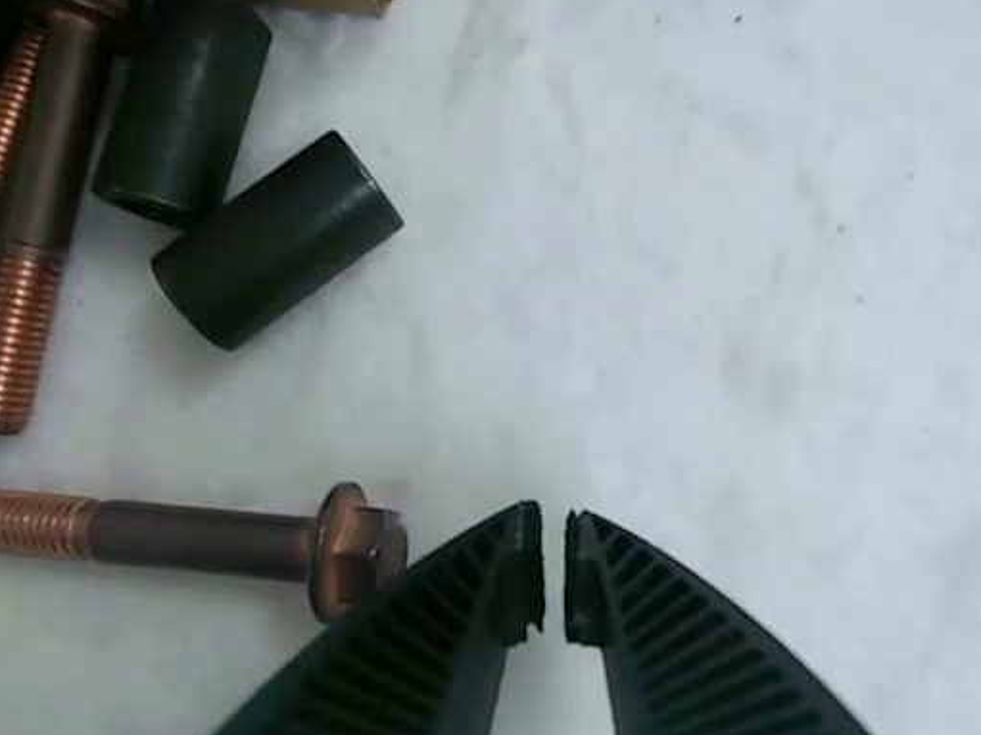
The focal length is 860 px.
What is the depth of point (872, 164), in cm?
14.5
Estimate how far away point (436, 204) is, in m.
0.144
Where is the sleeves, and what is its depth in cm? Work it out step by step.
Position in the image: (279, 238)
Endpoints: (180, 312), (369, 174)
Size in the image = sqrt((369 - 180)**2 + (312 - 174)**2) = 234 px
Real size ~ 3.5 cm
Distance from the camera = focal length * real size / size in the image = 860 * 3.5 / 234 = 12.9 cm
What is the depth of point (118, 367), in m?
0.141
